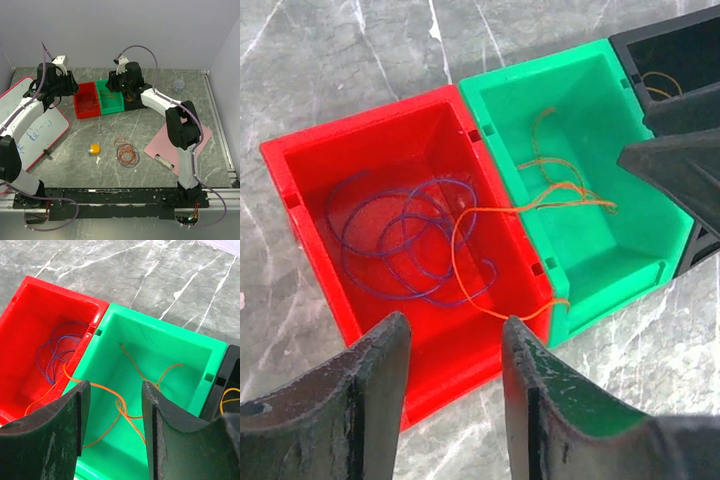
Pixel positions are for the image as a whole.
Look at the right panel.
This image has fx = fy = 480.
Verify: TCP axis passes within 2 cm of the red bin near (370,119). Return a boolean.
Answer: False
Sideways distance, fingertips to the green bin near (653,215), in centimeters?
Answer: Right: 13.5 cm.
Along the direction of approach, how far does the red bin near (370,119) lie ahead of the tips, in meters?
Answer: 0.153 m.
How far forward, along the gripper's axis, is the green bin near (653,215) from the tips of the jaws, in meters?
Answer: 0.169 m.
